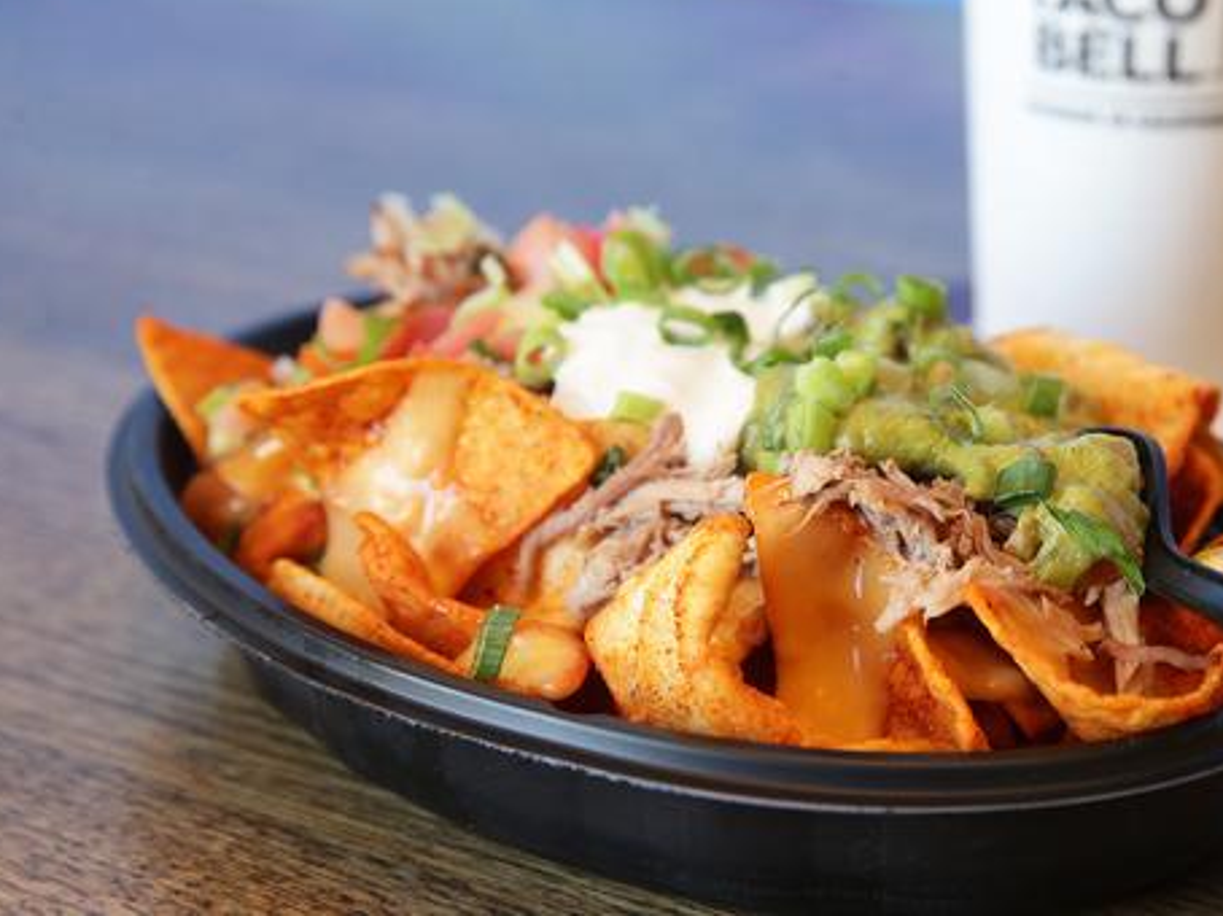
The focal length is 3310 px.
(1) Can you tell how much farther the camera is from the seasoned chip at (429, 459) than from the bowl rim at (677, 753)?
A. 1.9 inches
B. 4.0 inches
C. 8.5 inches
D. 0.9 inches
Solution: B
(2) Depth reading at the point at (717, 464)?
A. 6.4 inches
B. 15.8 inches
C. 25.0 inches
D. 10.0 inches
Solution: C
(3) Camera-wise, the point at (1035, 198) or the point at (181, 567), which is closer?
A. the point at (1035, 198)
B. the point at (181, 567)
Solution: B
